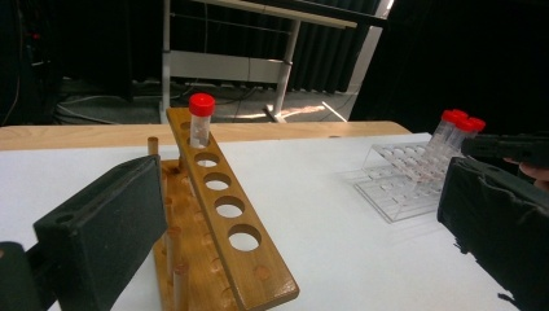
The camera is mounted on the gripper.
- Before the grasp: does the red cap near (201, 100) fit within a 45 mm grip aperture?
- yes
